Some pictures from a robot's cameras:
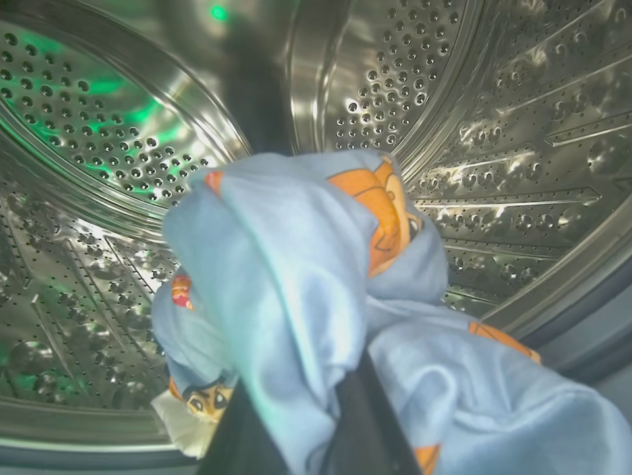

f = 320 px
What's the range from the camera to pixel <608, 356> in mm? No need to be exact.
99
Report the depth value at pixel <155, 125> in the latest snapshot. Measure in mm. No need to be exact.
326
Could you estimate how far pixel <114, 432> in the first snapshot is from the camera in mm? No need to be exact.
155
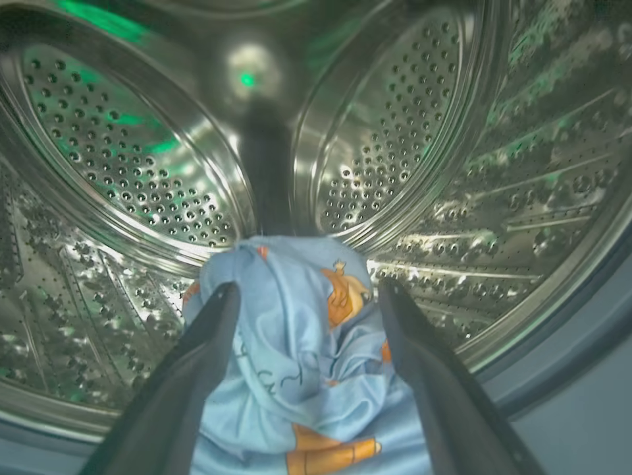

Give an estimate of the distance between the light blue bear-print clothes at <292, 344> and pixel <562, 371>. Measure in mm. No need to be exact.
108
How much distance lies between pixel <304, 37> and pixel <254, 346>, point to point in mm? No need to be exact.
297
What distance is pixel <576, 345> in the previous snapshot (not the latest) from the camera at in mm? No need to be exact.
108
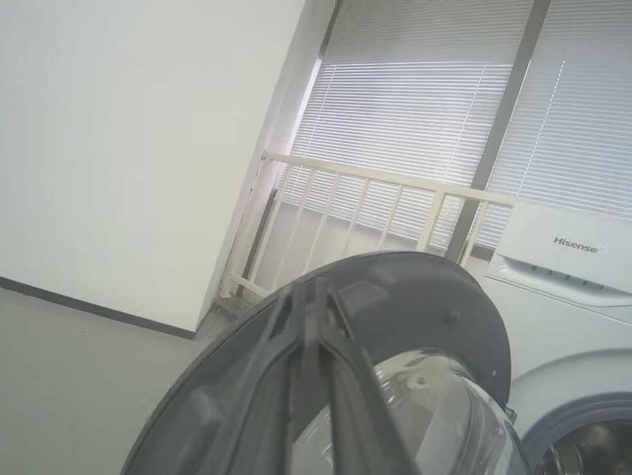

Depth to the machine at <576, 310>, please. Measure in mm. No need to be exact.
428
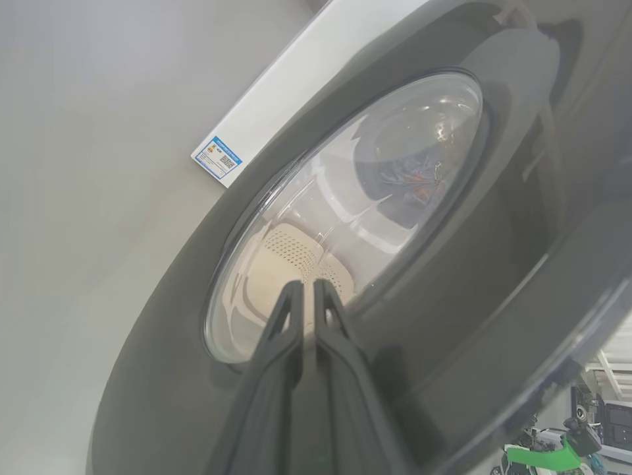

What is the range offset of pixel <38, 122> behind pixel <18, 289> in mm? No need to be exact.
97
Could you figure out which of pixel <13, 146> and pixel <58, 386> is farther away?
pixel <13, 146>
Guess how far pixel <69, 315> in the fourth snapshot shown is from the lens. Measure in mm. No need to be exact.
522
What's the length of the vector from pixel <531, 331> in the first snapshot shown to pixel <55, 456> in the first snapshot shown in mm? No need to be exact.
217
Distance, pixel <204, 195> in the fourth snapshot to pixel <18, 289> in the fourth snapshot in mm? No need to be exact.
386
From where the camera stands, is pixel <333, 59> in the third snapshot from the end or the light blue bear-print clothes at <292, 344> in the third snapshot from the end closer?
light blue bear-print clothes at <292, 344> in the third snapshot from the end
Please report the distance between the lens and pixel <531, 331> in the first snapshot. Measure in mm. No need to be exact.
123
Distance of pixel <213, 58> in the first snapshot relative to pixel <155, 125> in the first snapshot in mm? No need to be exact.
89
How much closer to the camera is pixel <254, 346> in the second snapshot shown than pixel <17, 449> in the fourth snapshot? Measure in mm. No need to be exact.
294
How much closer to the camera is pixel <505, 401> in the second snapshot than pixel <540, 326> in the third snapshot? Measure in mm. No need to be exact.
312
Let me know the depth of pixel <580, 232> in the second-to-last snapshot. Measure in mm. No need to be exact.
450
